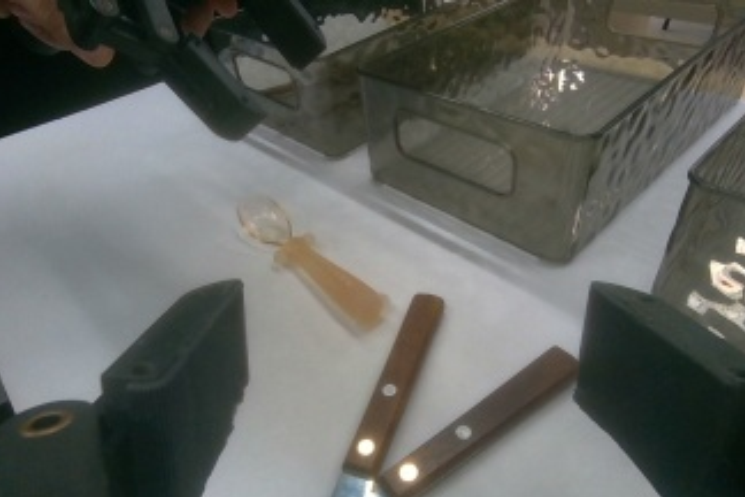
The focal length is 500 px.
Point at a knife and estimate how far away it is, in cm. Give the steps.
Pixel: (467, 436)
Edges: (449, 423), (472, 455)
Apparent size = sqrt((472 - 449)^2 + (455 - 423)^2) = 39 px
Physical size: about 1.4 cm
Depth = focal length * physical size / apparent size = 500 * 1.4 / 39 = 17.9 cm
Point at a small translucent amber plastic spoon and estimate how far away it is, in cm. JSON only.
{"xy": [348, 293], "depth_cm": 26.8}
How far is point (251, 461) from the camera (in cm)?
20.4
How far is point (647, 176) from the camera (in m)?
0.296
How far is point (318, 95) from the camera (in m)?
0.343
